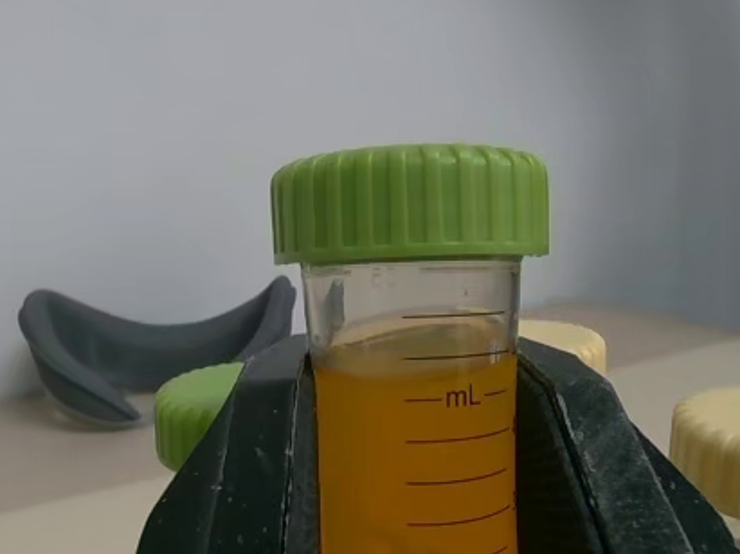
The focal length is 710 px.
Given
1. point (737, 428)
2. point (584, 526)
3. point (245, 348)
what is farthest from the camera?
point (245, 348)

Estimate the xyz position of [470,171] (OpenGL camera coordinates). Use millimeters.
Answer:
(11, 11, -77)

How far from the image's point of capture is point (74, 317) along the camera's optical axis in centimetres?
48.7

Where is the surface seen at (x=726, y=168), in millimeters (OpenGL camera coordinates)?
(439, 134, -905)

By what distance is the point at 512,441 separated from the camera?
8.8 centimetres

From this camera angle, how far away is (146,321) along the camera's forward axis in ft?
1.815

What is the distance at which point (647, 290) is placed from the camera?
0.862m

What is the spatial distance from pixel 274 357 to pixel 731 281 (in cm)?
96.9

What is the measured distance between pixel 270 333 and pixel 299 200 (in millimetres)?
400

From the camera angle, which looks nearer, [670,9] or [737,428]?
[737,428]

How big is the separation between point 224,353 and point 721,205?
2.241ft

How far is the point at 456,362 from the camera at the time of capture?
0.269 ft

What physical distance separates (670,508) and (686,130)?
89.1 centimetres

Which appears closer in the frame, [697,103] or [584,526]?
[584,526]

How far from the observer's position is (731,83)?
88.5 cm

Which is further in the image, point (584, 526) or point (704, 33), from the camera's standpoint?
point (704, 33)

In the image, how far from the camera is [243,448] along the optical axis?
7.3cm

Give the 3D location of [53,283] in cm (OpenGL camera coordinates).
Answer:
(-23.3, -0.5, -51.5)

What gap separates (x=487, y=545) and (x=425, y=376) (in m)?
0.023

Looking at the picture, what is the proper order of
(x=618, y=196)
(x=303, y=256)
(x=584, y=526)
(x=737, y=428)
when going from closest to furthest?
(x=584, y=526) < (x=303, y=256) < (x=737, y=428) < (x=618, y=196)

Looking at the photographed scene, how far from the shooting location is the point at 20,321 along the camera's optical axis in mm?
442

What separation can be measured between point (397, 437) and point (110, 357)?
0.460 metres

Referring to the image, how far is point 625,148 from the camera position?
824 mm
